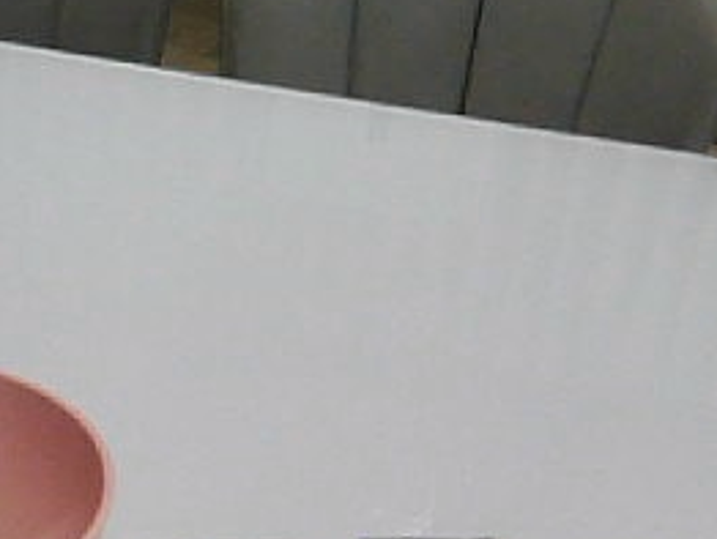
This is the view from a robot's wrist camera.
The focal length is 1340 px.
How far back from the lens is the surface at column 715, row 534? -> 50 centimetres
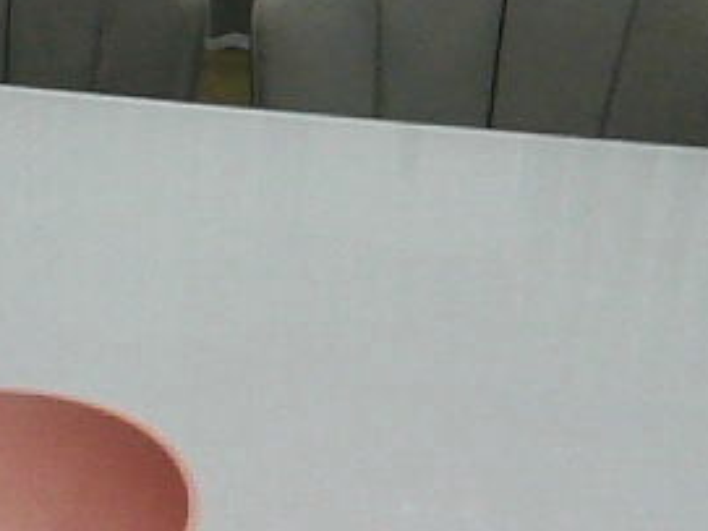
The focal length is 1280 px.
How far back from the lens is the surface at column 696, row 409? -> 55 centimetres
